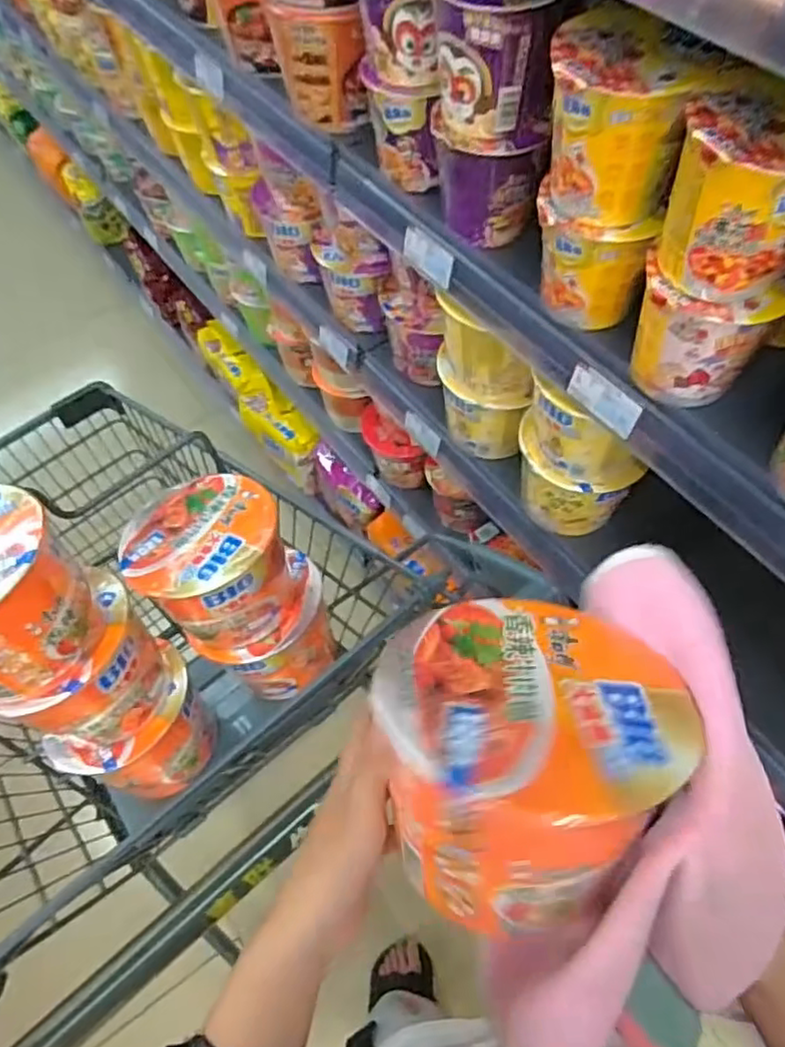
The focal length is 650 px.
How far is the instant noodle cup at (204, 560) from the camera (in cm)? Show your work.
Opposite edges: (223, 473), (224, 647)
True size ~ 16.8 cm
Size in the image = sqrt((224 - 223)**2 + (647 - 473)**2) = 174 px
Distance = focal length * true size / size in the image = 650 * 16.8 / 174 = 62.8 cm
